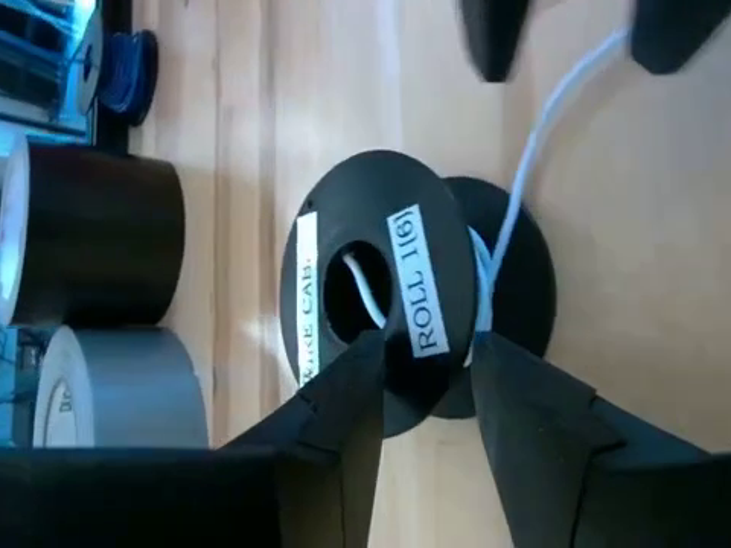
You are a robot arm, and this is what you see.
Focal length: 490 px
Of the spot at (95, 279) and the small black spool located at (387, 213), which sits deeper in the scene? spot at (95, 279)
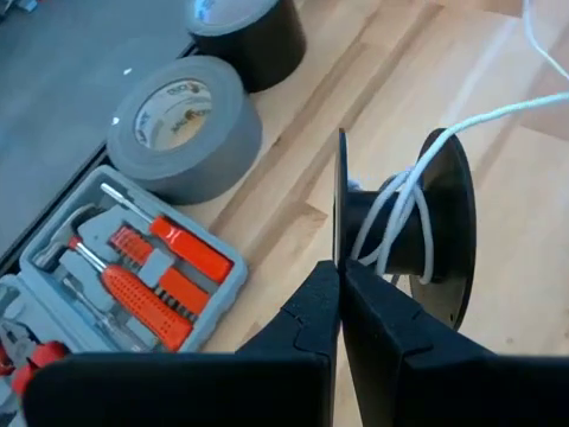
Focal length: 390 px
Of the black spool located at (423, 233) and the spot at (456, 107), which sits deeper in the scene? spot at (456, 107)
